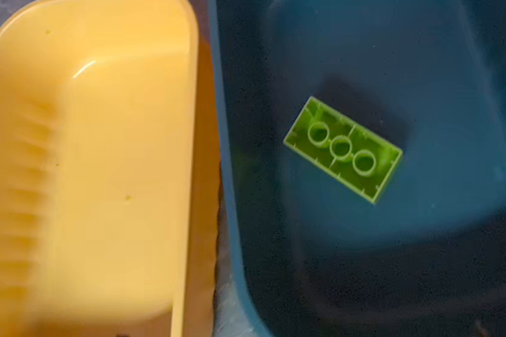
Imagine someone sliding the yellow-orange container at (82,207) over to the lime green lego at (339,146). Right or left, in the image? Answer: right
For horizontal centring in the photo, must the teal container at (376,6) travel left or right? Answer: left
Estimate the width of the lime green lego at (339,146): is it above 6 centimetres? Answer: no
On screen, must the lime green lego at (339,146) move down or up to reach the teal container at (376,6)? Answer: up
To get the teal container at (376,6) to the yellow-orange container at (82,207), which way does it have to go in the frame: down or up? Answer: down
